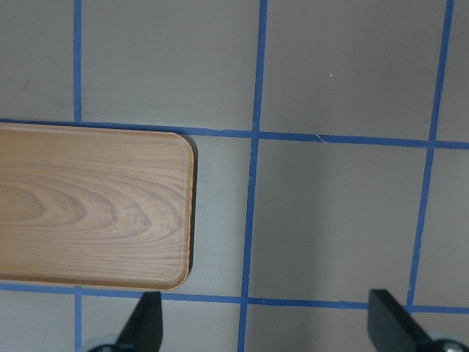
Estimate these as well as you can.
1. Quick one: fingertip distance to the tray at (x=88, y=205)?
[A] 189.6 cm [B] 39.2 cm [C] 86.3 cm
B
